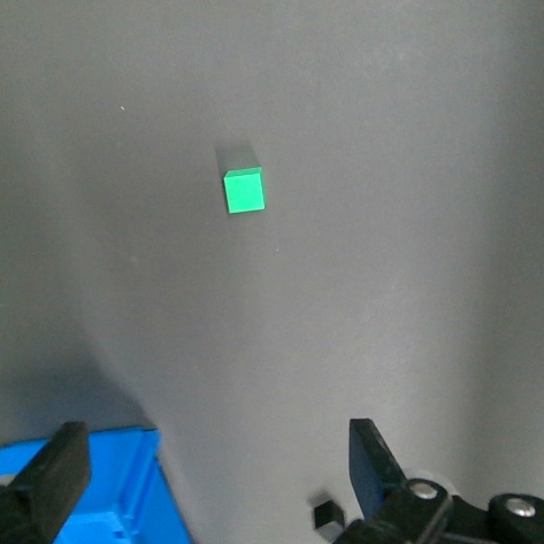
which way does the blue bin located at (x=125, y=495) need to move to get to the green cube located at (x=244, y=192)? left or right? right
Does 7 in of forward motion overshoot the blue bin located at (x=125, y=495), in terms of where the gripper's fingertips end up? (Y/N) N
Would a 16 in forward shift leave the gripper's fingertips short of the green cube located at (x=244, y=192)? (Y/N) N
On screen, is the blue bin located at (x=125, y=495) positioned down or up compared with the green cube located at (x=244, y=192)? down
